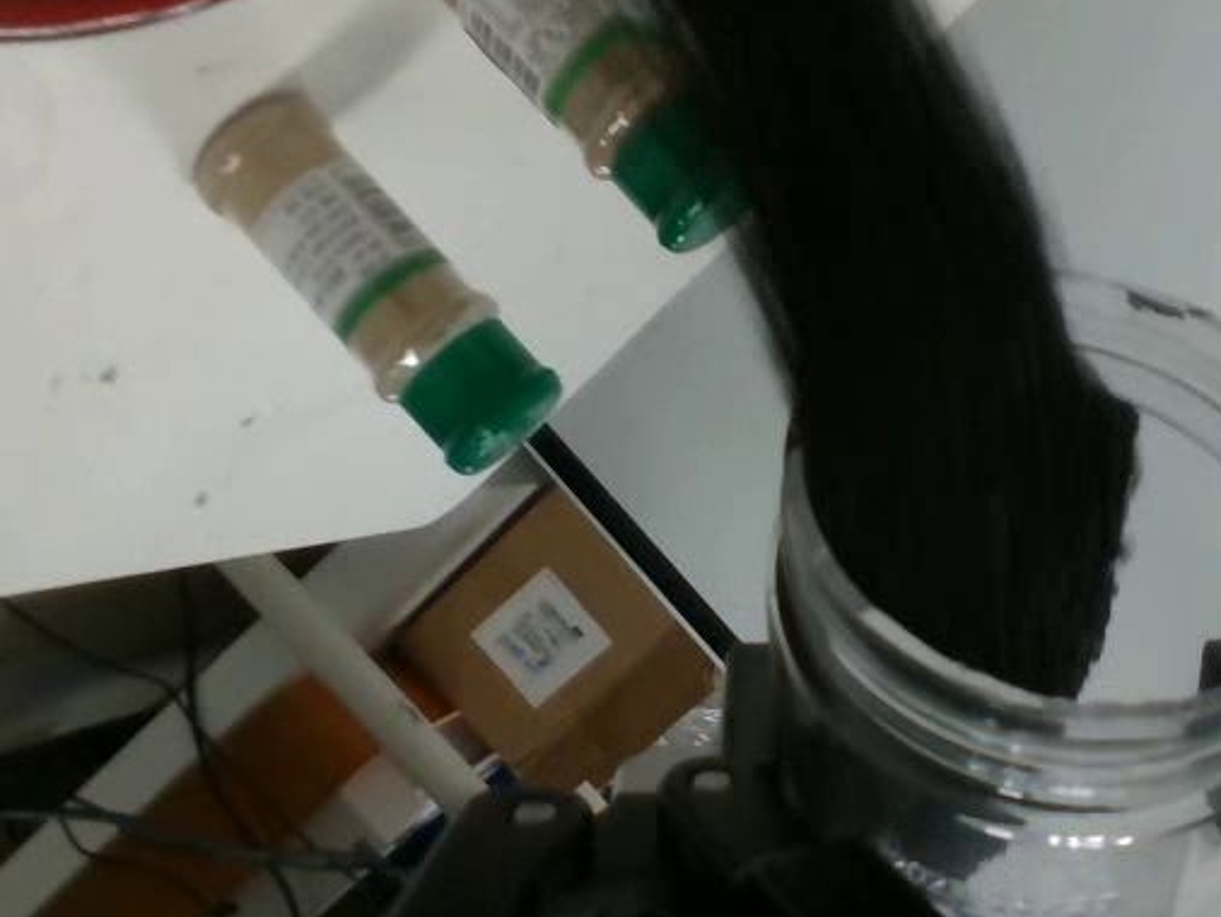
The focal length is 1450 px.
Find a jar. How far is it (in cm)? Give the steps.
Location: (437, 351)
Edge pixels: (227, 119), (520, 440)
Apparent span = sqrt((520 - 227)^2 + (440 - 119)^2) = 435 px
Actual span: about 10.5 cm
Distance from the camera = focal length * actual span / apparent span = 1450 * 10.5 / 435 = 35.0 cm
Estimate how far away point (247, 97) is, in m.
0.360
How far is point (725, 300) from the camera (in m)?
1.093
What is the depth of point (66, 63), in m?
0.303
